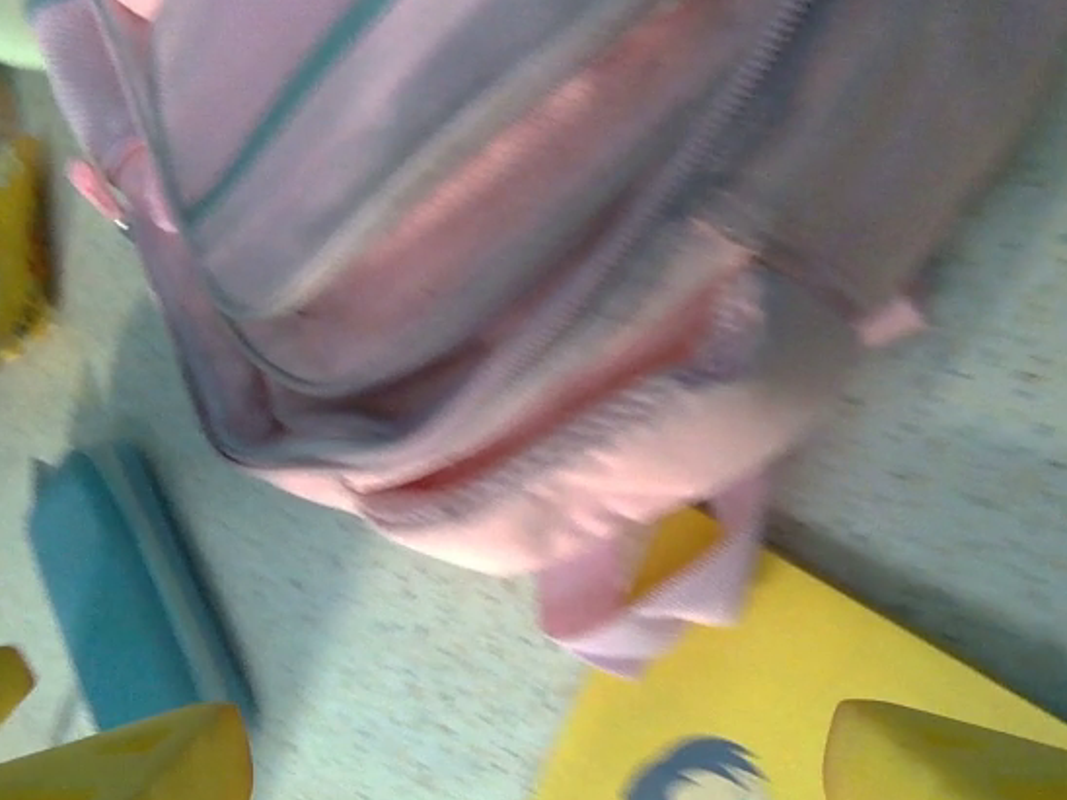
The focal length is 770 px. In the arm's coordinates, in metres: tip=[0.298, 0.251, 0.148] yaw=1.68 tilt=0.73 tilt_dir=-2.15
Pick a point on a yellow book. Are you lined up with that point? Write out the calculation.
Yellow book: at (791, 688)
Going straight down, the gripper lands at: (808, 587)
Error right in the picture ≈ -0.005 m
Error up in the picture ≈ -0.028 m
Picture right, in the arm's axes = (cos(yaw), sin(yaw)) = (cos(1.68), sin(1.68)) = (-0.109, 0.994)
Picture up, in the arm's axes = (-sin(yaw), cos(yaw)) = (-0.994, -0.109)
Move = error right * picture right + error up * picture up = -0.005 * (-0.109, 0.994) + (-0.028) * (-0.994, -0.109) = (0.028, -0.002) m
Goal = tip + move = (0.298, 0.251) + (0.028, -0.002) = (0.326, 0.249) m
Length of the move = sqrt(0.028^2 + (-0.002)^2) = 0.028 m
Lined up (within 0.02 m)? 0.028 >= 0.02, so no
